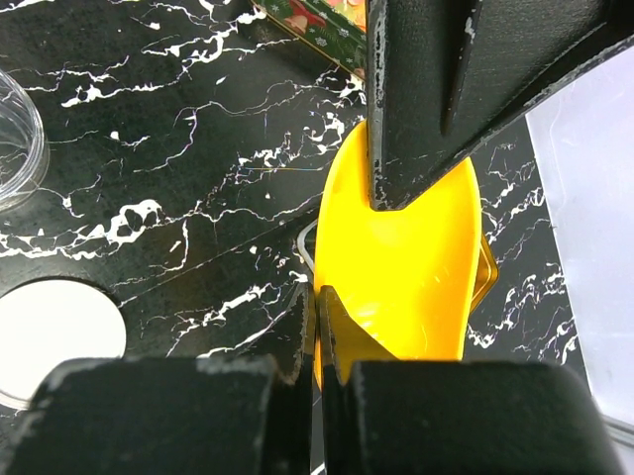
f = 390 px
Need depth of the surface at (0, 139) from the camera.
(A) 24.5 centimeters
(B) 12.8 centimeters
A

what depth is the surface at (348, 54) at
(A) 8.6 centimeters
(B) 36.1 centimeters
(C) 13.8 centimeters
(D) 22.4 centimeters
B

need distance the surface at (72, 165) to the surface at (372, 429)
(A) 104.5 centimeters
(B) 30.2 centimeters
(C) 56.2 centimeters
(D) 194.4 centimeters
B

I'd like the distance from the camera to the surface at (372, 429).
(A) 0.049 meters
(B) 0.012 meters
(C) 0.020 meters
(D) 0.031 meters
D

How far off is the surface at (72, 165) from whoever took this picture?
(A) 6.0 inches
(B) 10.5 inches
B

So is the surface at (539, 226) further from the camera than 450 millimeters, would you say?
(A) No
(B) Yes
B

